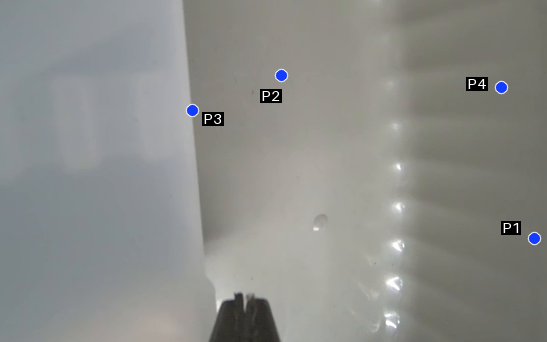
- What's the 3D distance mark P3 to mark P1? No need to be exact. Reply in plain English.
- A string stretched from mark P3 to mark P1 would measure 13 cm.
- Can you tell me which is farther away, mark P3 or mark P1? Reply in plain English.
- From the camera's viewpoint, the farther of mark P3 and mark P1 is mark P1.
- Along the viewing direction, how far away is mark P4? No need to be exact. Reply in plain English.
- The image puts mark P4 at a depth of 12 cm.
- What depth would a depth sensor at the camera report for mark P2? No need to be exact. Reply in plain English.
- The z-distance from the camera to mark P2 is 12 cm.
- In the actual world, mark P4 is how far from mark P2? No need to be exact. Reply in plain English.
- The actual distance between mark P4 and mark P2 is close to 8 cm.
